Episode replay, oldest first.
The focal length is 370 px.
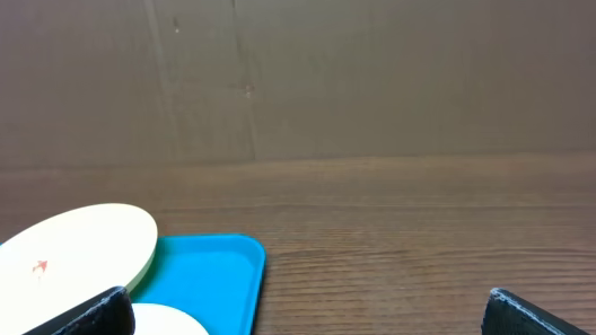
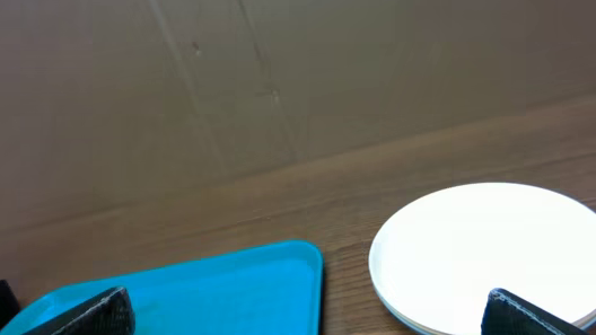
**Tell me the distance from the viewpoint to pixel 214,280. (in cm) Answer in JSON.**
{"value_cm": 42.4}

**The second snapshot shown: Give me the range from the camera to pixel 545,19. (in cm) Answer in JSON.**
{"value_cm": 49.3}

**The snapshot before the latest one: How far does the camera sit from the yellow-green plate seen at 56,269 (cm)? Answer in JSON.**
{"value_cm": 39.7}

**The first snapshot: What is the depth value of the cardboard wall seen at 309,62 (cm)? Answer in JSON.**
{"value_cm": 57.0}

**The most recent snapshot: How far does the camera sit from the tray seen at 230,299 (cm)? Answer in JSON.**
{"value_cm": 38.4}

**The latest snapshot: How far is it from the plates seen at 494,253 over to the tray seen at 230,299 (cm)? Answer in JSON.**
{"value_cm": 26.1}

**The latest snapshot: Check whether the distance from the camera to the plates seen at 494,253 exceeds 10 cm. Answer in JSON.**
{"value": true}

